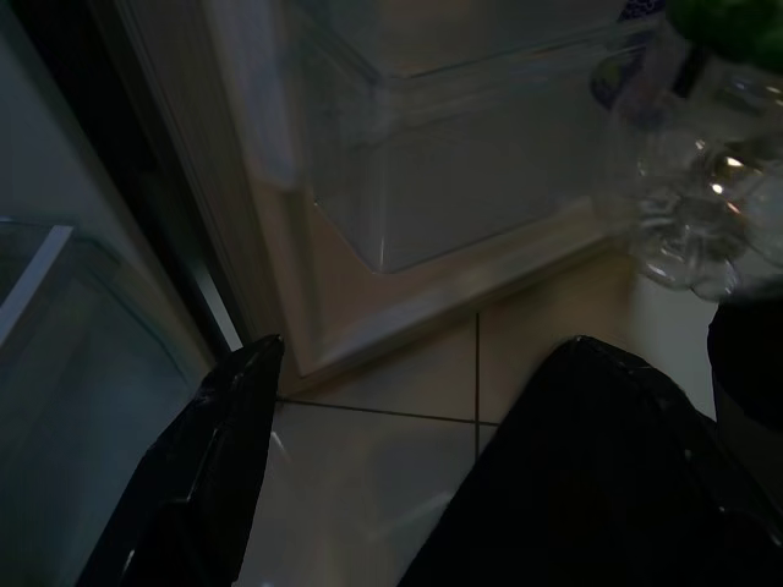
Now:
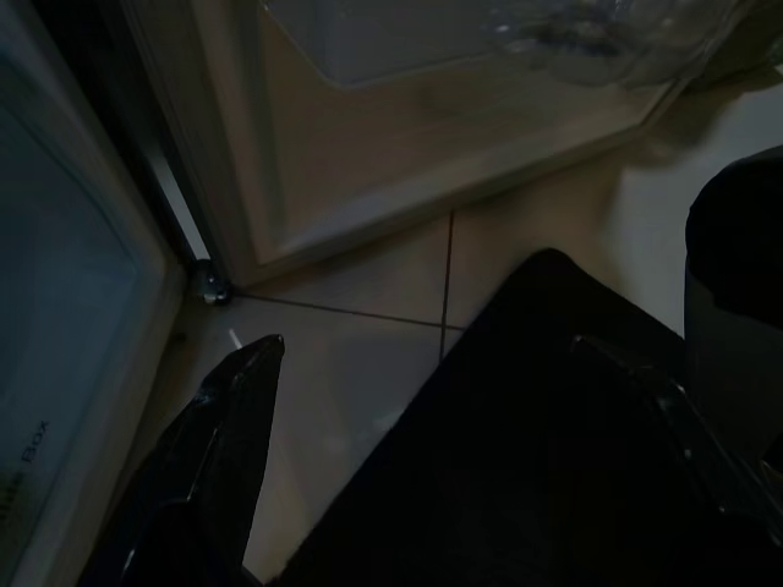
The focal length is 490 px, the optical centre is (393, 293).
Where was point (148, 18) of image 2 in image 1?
[215, 209]
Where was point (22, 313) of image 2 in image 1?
[98, 445]
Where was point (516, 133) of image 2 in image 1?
[534, 237]
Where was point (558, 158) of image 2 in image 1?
[576, 253]
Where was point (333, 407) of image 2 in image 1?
[375, 511]
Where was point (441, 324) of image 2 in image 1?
[474, 421]
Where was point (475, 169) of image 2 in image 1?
[497, 272]
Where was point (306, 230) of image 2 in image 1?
[344, 343]
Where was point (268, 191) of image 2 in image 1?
[310, 317]
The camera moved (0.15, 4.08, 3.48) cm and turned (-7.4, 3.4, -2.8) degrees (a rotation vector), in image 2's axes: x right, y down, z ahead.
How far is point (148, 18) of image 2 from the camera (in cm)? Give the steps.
In image 1: (215, 209)
Lens distortion: small
With the camera's turn undone = (215, 209) rotated by (7.4, -3.4, 2.8) degrees = (181, 129)
Disparity in y = 129 - 18 = 111 px
Pixels from centre = 129 - 293 = -164 px
Depth = (focal length · move down - pixels from centre · move ahead) / disparity = (490 · 4.08 - (-164) · 3.48) / 111 = (1999.2 - (-570.72)) / 111 = 2569.92 / 111 = 23.2 cm
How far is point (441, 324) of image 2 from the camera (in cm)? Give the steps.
In image 1: (474, 421)
Lens distortion: small
With the camera's turn undone = (474, 421) rotated by (7.4, -3.4, 2.8) degrees = (438, 358)
Disparity in y = 358 - 324 = 34 px
Pixels from centre = 358 - 293 = 65 px
Depth = (focal length · move down - pixels from centre · move ahead) / disparity = (490 · 4.08 - 65 · 3.48) / 34 = (1999.2 - 226.2) / 34 = 1773 / 34 = 52.1 cm
